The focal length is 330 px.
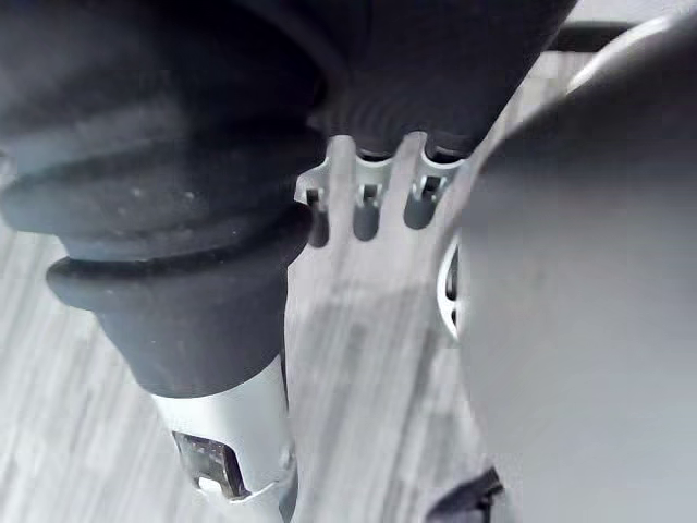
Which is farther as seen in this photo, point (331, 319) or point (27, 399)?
point (27, 399)

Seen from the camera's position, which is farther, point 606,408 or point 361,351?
point 361,351

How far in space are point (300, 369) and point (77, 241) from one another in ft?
2.081

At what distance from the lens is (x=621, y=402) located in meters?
0.103

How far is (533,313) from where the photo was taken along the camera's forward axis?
0.130 metres

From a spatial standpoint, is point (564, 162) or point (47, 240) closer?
point (564, 162)

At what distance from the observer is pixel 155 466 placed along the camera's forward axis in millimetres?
680

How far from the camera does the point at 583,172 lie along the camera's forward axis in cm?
10.9

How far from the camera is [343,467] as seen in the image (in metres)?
0.590

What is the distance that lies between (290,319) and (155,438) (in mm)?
382

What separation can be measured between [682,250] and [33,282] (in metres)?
1.264

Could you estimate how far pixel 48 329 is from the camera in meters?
0.855

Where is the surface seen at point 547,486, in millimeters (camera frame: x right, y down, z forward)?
(83, 86, 134)

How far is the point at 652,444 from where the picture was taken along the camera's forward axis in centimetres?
9.6

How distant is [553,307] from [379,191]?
95mm

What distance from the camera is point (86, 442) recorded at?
0.736 m

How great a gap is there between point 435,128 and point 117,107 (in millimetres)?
67

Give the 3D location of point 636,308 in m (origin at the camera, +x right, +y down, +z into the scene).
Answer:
(0.087, 0.010, 0.098)

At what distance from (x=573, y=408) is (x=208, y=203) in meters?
0.137

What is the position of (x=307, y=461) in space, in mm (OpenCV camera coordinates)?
(-64, 341, 607)

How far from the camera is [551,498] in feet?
0.440

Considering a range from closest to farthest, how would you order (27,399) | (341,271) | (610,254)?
(610,254), (341,271), (27,399)

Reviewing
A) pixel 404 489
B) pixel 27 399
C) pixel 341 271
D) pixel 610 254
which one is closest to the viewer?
pixel 610 254
